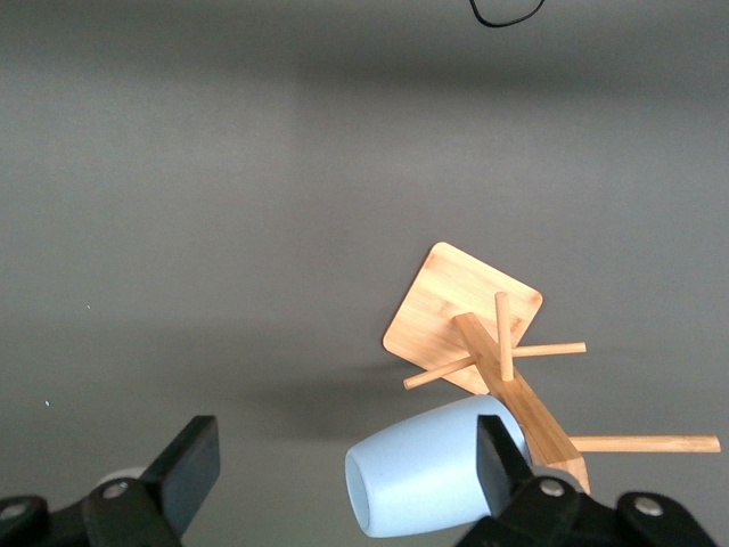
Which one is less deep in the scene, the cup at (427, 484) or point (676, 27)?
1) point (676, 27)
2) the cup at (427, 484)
2) the cup at (427, 484)

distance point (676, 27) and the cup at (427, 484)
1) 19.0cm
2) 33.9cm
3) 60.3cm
3) 60.3cm

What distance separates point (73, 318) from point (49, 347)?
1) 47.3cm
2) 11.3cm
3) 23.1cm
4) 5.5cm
4) 5.5cm

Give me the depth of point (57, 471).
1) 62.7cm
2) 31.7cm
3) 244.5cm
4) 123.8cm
1) 62.7cm

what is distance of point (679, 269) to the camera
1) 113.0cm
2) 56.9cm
2) 56.9cm

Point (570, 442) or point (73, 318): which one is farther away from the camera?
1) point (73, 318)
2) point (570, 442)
1) point (73, 318)

